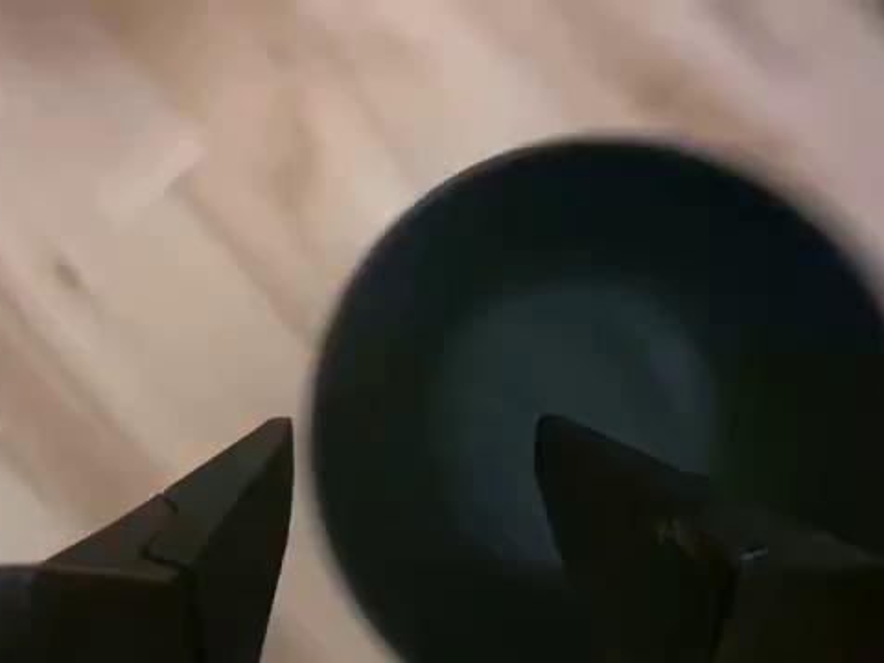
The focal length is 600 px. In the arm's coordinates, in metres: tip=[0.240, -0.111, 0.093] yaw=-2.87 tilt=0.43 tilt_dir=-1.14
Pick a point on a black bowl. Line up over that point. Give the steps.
Black bowl: at (632, 369)
Spot straight below the gripper: (409, 404)
Error right in the image: about 0.078 m
Error up in the image: about 0.012 m
Image right, in the arm's axes = (cos(yaw), sin(yaw)) = (cos(-2.87), sin(-2.87)) = (-0.963, -0.268)
Image up, in the arm's axes = (-sin(yaw), cos(yaw)) = (0.268, -0.963)
Move = error right * image right + error up * image up = 0.078 * (-0.963, -0.268) + 0.012 * (0.268, -0.963) = (-0.072, -0.032) m
New position = tip + move = (0.240, -0.111) + (-0.072, -0.032) = (0.168, -0.143) m
Length of the move = sqrt((-0.072)^2 + (-0.032)^2) = 0.079 m
Lined up already (within 0.02 m)? 0.079 >= 0.02, so no
